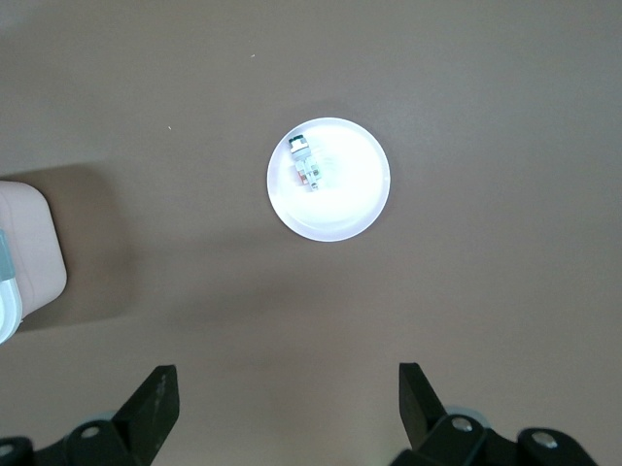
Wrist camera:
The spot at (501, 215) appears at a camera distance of 22.7 inches.
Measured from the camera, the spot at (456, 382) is 24.5 inches away.
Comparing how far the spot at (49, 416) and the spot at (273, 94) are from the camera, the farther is the spot at (49, 416).
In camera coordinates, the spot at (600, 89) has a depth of 21.4 inches.
